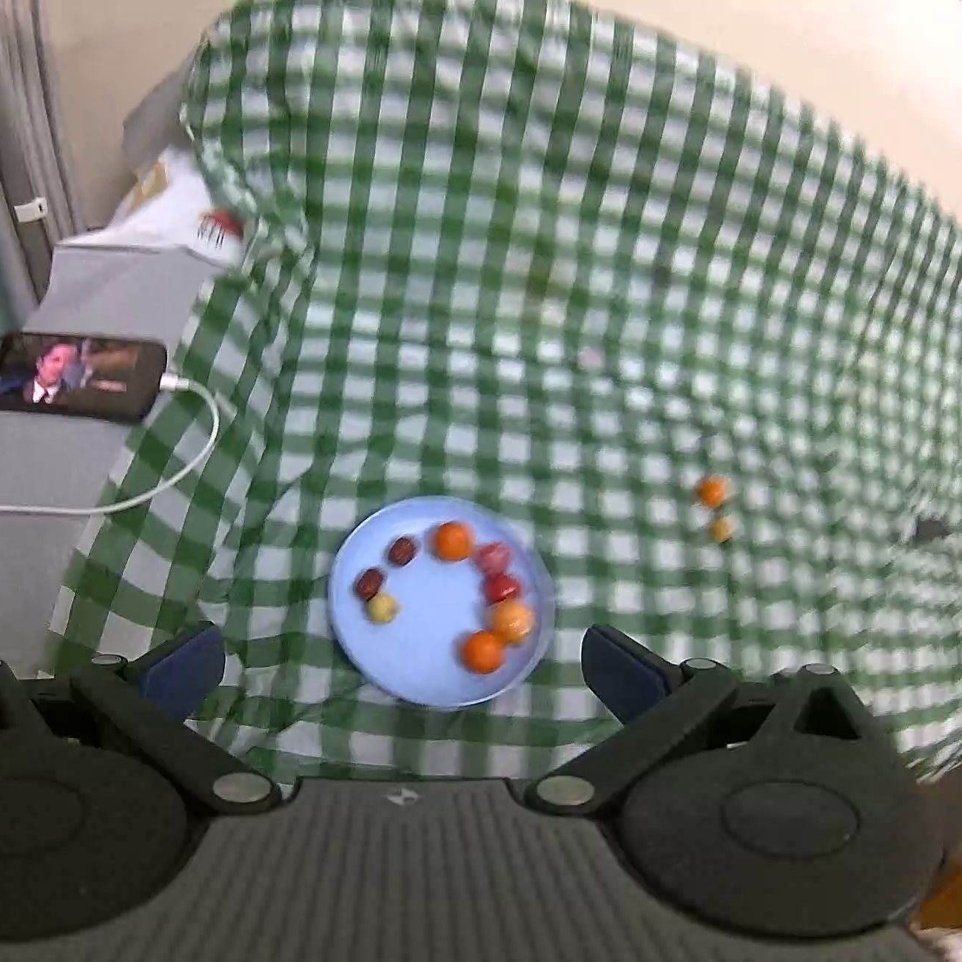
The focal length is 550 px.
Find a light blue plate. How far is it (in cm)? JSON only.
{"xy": [424, 667], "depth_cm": 45.5}
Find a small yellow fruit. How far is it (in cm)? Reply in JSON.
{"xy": [720, 527], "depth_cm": 57.8}
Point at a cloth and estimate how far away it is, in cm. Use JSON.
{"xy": [572, 297], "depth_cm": 67.7}
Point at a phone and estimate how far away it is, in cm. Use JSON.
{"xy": [72, 376], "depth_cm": 35.6}
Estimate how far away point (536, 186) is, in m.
0.599
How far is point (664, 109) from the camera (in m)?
0.514
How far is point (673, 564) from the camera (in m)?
0.551
